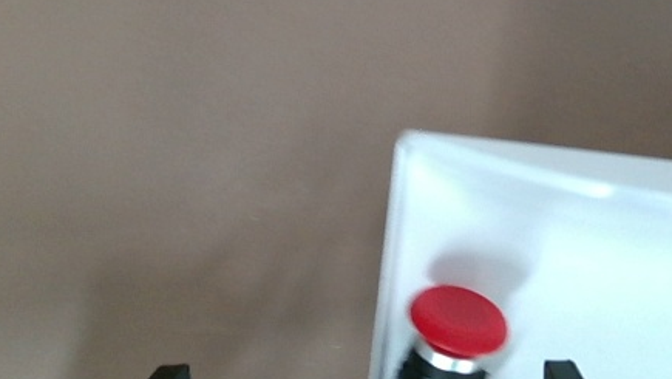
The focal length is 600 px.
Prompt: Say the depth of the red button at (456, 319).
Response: I'd say 0.213 metres.

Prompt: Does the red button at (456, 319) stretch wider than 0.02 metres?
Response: Yes

